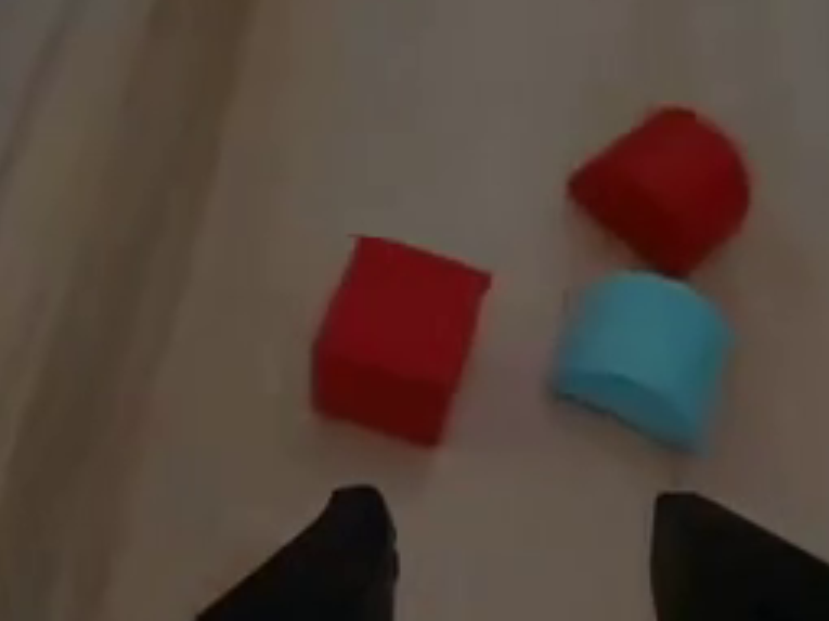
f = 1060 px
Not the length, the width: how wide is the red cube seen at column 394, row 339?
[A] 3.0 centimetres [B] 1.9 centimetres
[A] 3.0 centimetres
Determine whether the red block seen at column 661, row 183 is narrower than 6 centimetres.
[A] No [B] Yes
[B] Yes
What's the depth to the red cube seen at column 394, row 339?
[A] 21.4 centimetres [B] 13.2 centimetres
[A] 21.4 centimetres
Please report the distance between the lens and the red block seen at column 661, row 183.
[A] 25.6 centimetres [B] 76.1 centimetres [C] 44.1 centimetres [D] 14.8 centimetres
[A] 25.6 centimetres
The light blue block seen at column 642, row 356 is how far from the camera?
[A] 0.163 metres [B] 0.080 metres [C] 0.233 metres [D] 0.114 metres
[C] 0.233 metres
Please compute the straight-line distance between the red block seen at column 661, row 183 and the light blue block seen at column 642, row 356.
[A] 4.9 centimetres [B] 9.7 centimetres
[A] 4.9 centimetres
